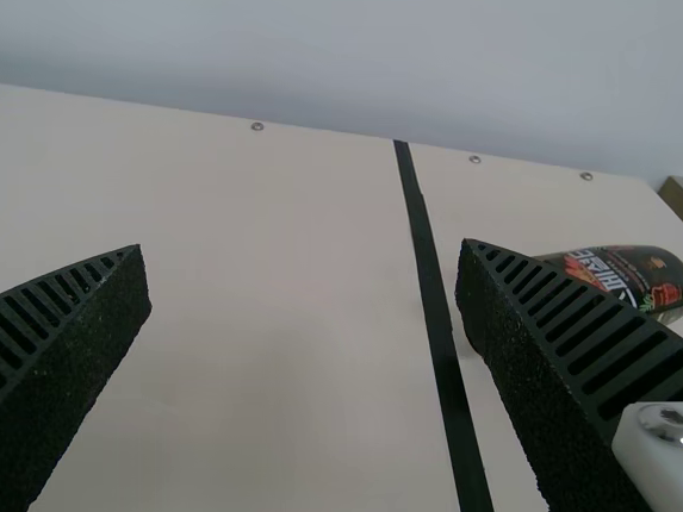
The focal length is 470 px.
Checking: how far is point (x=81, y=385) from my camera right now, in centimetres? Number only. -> 9.0
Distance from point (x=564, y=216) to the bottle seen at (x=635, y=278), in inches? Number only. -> 7.7
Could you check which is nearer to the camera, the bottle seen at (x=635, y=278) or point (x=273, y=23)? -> bottle seen at (x=635, y=278)
